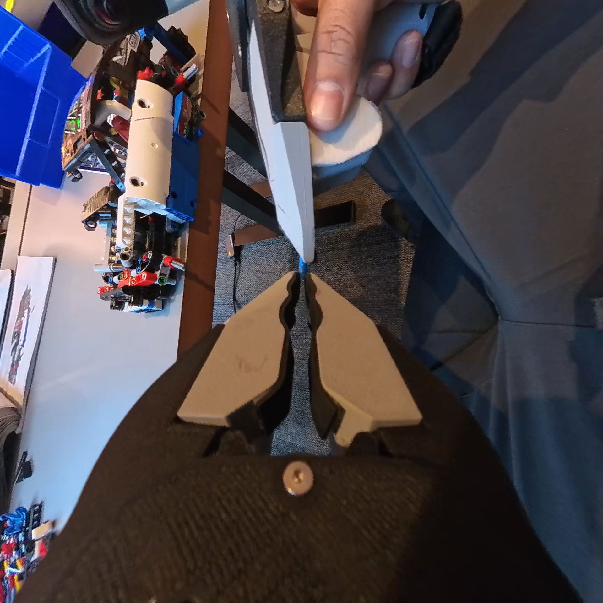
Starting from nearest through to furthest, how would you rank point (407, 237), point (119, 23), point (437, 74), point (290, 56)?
point (290, 56)
point (119, 23)
point (437, 74)
point (407, 237)

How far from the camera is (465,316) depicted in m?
0.29

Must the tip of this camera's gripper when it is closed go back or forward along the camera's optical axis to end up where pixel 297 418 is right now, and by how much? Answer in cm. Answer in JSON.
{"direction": "forward", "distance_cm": 74.7}

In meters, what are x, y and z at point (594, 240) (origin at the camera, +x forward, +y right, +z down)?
(0.159, 0.184, -0.038)

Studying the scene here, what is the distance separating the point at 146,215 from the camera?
0.23 meters

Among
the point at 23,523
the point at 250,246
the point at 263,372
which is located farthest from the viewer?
the point at 250,246

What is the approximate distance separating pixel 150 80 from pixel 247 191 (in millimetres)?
608

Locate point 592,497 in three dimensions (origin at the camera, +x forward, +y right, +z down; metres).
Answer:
(0.146, 0.167, 0.113)

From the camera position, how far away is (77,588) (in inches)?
1.48

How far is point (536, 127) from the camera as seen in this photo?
0.585 ft

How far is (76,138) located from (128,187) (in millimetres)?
56

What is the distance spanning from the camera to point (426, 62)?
0.469 feet

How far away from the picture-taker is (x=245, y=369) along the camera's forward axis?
0.254 feet

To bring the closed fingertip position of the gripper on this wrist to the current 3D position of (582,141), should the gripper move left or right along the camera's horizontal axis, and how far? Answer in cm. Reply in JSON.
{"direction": "right", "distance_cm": 18.1}

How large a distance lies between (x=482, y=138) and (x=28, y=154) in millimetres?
594

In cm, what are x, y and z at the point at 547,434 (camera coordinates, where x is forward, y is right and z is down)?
(16.5, 16.0, 8.6)

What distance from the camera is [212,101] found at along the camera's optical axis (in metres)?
0.24

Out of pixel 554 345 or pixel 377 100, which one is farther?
pixel 554 345

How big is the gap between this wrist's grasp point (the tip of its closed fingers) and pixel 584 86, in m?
0.22

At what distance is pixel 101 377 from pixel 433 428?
1.057ft

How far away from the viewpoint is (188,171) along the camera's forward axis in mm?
208

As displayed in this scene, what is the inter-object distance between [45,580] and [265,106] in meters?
0.15

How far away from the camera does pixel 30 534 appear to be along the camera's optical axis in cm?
30.2

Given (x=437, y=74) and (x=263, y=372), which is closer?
(x=263, y=372)

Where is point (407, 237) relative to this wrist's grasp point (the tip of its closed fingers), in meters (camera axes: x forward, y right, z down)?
(0.565, 0.302, -0.165)

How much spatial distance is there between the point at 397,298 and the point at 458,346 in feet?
1.65

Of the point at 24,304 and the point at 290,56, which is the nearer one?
the point at 290,56
